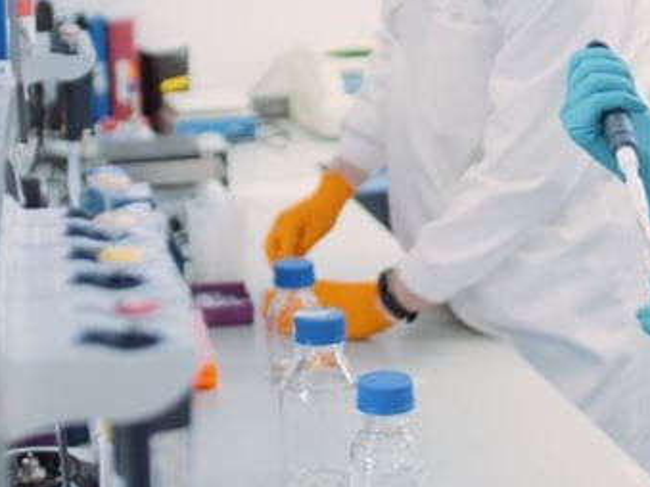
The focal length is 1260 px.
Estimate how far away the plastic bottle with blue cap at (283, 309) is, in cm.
180.5
